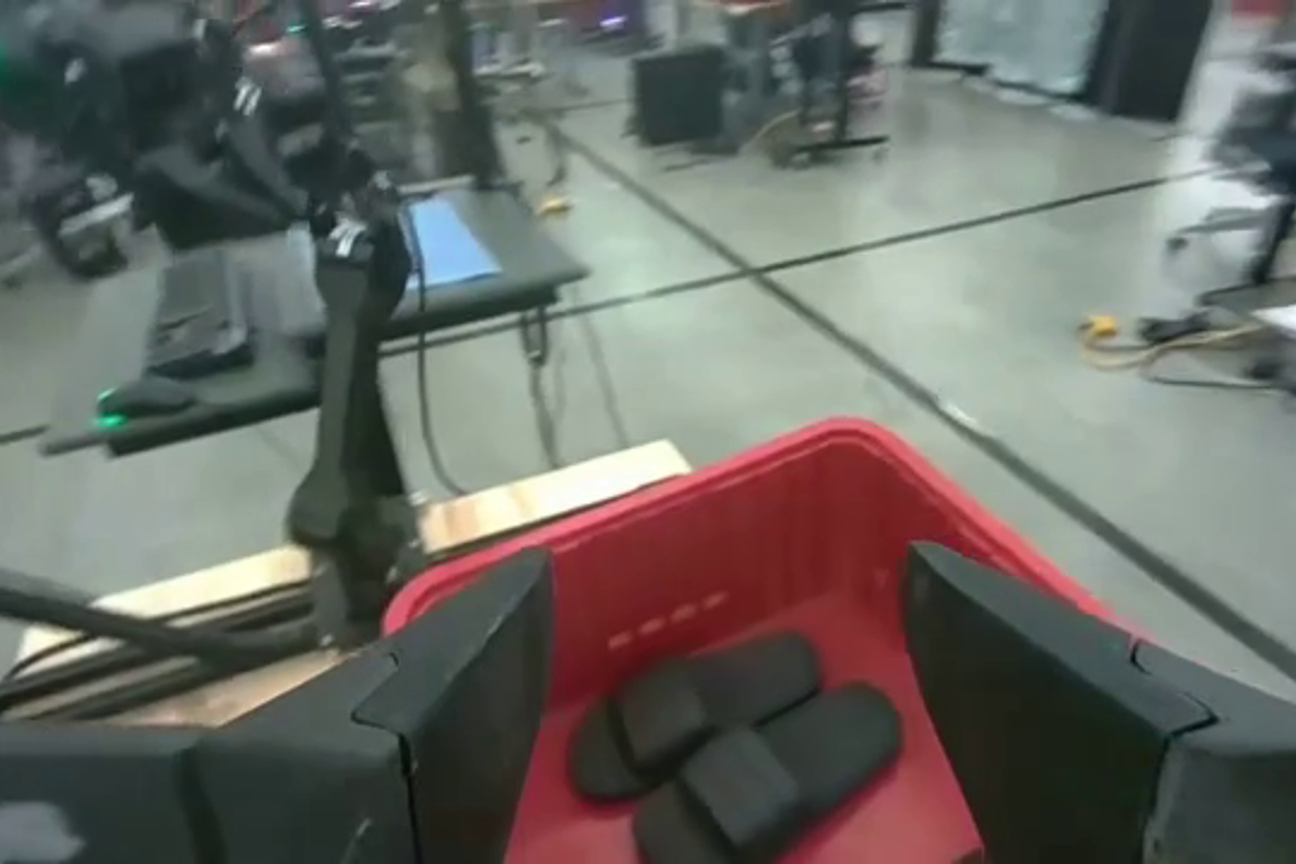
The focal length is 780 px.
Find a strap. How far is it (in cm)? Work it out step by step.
Position in the image: (738, 783)
Edges: (713, 825), (782, 765)
Apparent size = √((782 − 713)² + (825 − 765)²) = 91 px
Real size ≈ 6.8 cm
Depth = focal length × real size / apparent size = 780 × 6.8 / 91 = 58.3 cm
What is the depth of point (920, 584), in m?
0.10
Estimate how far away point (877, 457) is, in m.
0.69
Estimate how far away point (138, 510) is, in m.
2.47
